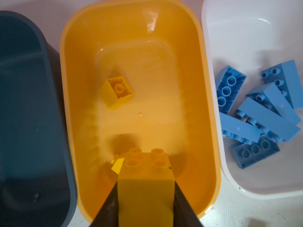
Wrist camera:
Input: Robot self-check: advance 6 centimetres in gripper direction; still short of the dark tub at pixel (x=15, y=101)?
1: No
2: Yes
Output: 2
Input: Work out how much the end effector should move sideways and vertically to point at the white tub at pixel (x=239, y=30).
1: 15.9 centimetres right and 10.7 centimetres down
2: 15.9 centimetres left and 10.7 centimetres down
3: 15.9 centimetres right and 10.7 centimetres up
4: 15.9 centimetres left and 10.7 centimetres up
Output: 3
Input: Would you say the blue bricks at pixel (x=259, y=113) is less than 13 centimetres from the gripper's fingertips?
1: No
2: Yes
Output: 1
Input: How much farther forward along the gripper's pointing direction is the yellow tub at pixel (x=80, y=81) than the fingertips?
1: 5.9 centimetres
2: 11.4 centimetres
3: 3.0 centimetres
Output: 2
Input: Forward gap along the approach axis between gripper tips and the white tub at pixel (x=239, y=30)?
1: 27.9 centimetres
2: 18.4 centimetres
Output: 2
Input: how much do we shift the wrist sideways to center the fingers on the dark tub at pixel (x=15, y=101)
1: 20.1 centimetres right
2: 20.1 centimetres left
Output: 2
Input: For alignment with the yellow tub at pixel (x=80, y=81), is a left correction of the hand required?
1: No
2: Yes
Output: 2
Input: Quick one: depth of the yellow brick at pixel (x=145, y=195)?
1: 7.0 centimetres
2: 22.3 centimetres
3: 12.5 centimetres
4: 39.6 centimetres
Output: 1
